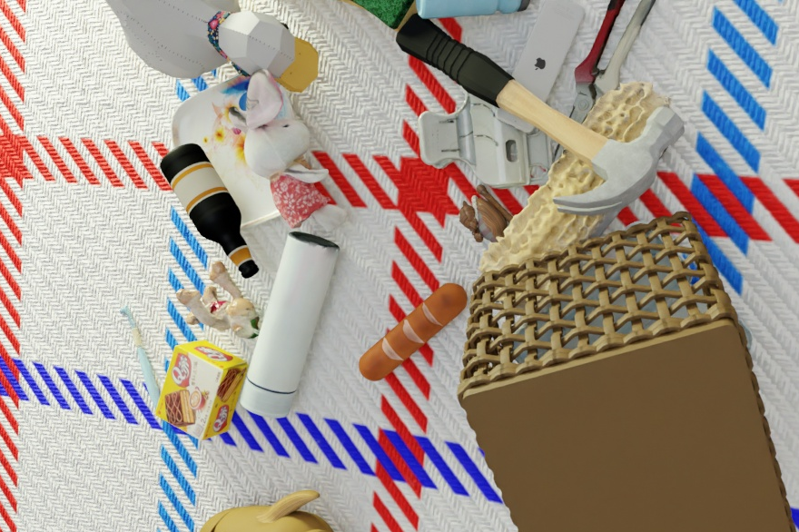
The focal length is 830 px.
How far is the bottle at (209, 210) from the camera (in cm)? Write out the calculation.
Edges: (174, 148), (253, 275)
Physical size across the view ≈ 18.8 cm
Apparent size = √((253 − 174)² + (275 − 148)²) = 150 px
Distance = focal length × physical size ÷ apparent size = 830 × 18.8 ÷ 150 = 104.0 cm
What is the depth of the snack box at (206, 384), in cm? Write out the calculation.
Edges: (215, 345), (187, 434)
Physical size across the view ≈ 12.3 cm
Apparent size = √((215 − 187)² + (434 − 345)²) = 93 px
Distance = focal length × physical size ÷ apparent size = 830 × 12.3 ÷ 93 = 109.8 cm
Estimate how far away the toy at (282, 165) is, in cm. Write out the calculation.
Edges: (248, 79), (342, 222)
Physical size across the view ≈ 20.1 cm
Apparent size = √((342 − 248)² + (222 − 79)²) = 171 px
Distance = focal length × physical size ÷ apparent size = 830 × 20.1 ÷ 171 = 97.6 cm
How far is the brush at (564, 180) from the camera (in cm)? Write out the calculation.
Edges: (643, 82), (498, 271)
Physical size across the view ≈ 24.7 cm
Apparent size = √((643 − 498)² + (271 − 82)²) = 238 px
Distance = focal length × physical size ÷ apparent size = 830 × 24.7 ÷ 238 = 86.1 cm
